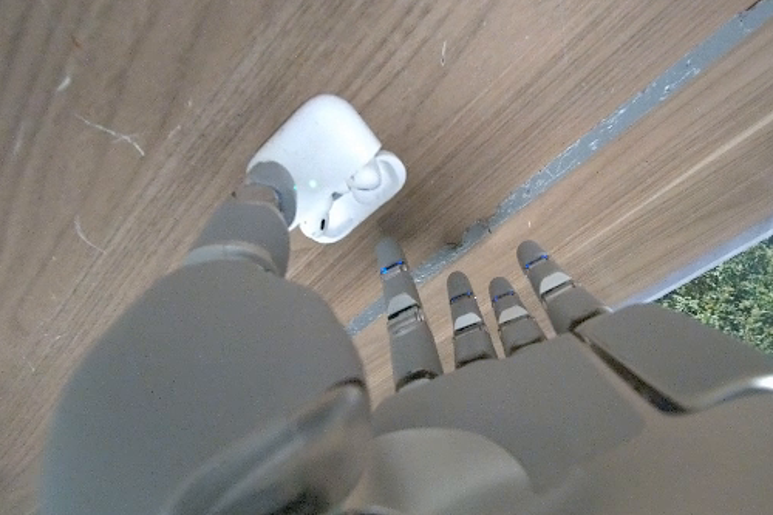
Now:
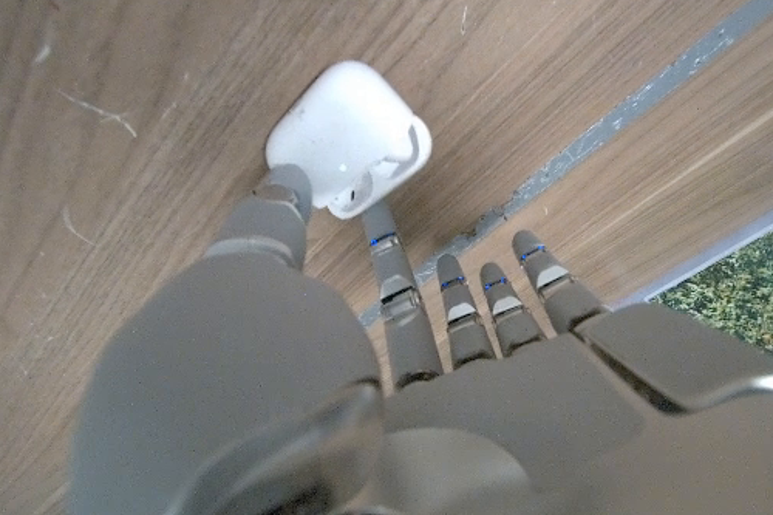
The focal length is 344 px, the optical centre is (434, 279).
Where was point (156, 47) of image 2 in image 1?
[164, 77]
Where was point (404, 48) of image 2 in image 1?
[388, 78]
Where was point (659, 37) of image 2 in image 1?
[629, 67]
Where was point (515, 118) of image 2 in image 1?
[495, 139]
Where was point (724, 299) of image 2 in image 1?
[708, 310]
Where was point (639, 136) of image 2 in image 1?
[616, 156]
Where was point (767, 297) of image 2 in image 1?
[749, 310]
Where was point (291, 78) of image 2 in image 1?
[285, 103]
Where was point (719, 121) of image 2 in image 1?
[694, 142]
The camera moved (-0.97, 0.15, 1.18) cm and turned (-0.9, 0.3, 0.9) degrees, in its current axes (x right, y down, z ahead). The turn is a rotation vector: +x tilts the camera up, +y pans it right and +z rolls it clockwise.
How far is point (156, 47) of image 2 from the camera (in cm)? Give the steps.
Match in image 1: (164, 77)
Lens distortion: small, but non-square pixels can throw off triangulation
Estimated depth ≈ 11.0 cm
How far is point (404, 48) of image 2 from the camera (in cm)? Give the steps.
Match in image 1: (388, 78)
Lens distortion: small, but non-square pixels can throw off triangulation
Estimated depth ≈ 13.4 cm
